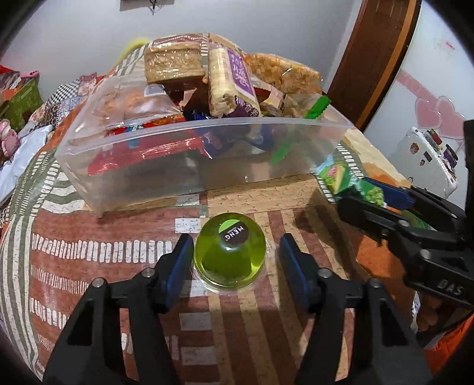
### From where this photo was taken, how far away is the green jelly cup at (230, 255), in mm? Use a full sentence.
From where the picture was taken, the green jelly cup at (230, 255) is about 95 millimeters away.

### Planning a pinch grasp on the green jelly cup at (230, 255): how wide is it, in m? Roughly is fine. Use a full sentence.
The breadth of the green jelly cup at (230, 255) is about 0.04 meters.

